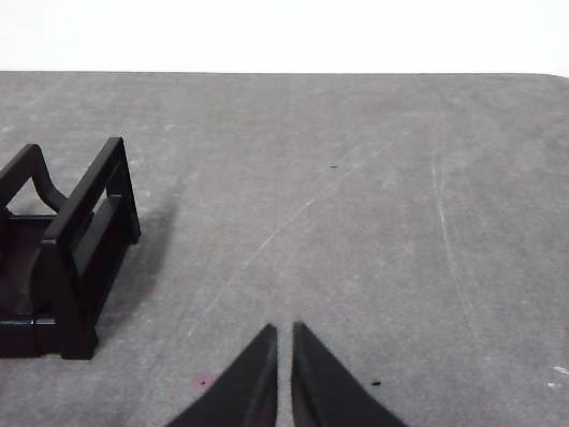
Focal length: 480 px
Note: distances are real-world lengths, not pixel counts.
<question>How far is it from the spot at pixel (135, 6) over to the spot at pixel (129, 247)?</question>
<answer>0.418 m.</answer>
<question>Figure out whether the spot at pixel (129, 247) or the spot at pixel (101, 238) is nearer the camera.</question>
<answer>The spot at pixel (101, 238).</answer>
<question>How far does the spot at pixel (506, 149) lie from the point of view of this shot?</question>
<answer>0.486 m.</answer>
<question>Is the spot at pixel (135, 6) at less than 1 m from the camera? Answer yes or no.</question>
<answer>Yes.</answer>
